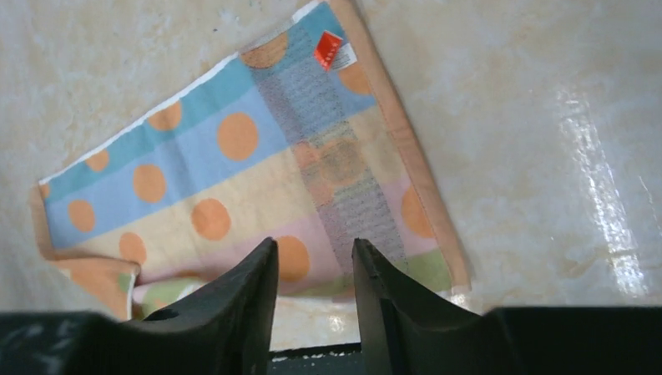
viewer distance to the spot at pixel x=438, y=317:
7 cm.
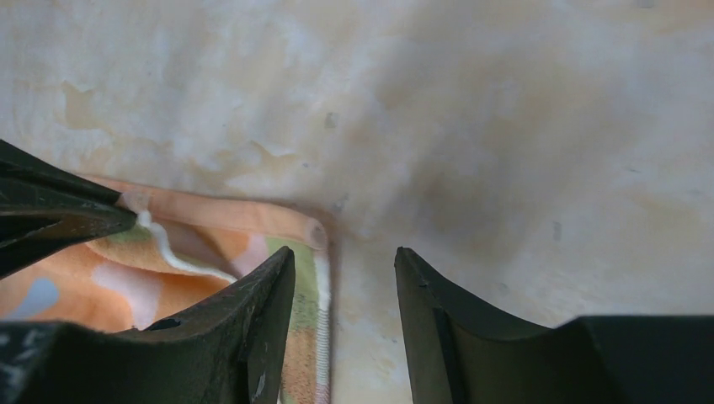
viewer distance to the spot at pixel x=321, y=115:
17 cm.
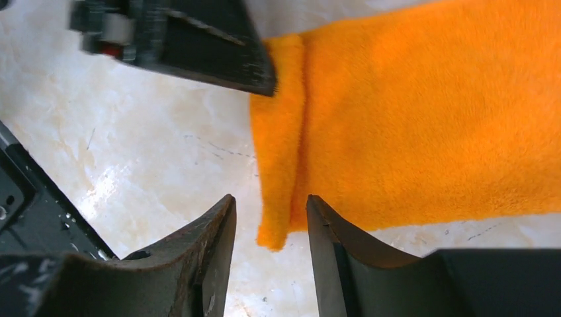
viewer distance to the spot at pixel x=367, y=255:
7 cm.
